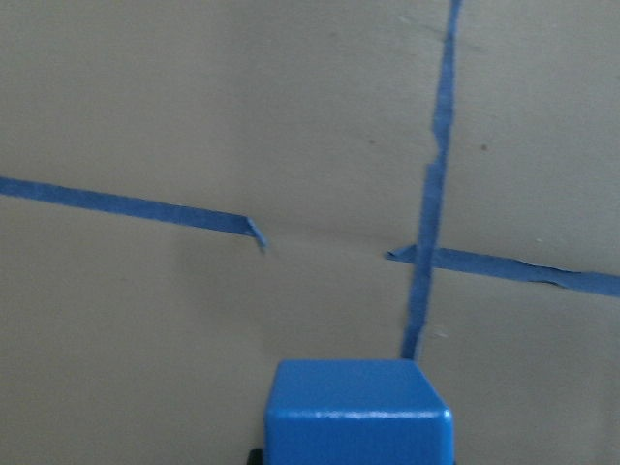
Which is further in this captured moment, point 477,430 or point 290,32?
point 290,32

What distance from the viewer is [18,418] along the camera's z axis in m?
0.232

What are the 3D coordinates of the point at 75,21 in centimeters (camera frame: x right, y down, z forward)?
(-13.1, -11.6, 24.7)

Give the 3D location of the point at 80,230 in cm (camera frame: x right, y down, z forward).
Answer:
(-12.2, -0.1, 23.7)

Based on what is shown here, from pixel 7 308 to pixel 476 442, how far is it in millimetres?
248

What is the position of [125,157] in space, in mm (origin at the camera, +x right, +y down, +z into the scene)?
(-98, -39, 238)

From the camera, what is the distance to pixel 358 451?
111 millimetres

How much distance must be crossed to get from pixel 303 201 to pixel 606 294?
0.150 meters

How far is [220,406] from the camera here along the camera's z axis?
0.223 m

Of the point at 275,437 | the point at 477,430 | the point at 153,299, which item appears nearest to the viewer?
the point at 275,437

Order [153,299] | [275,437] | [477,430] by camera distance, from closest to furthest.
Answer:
[275,437] → [477,430] → [153,299]

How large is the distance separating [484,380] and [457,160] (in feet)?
0.348

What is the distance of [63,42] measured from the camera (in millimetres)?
246

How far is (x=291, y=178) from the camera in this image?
0.748 feet

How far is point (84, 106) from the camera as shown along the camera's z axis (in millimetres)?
242

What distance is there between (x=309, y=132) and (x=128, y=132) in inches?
3.82

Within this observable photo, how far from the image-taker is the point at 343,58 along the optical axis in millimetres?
230

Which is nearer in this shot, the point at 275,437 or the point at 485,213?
the point at 275,437

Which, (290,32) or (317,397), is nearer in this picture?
(317,397)

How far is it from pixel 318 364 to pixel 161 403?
0.112 meters

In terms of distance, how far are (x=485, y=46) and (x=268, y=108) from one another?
113 millimetres

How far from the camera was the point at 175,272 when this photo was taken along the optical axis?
0.230 m

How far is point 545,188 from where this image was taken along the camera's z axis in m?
0.216
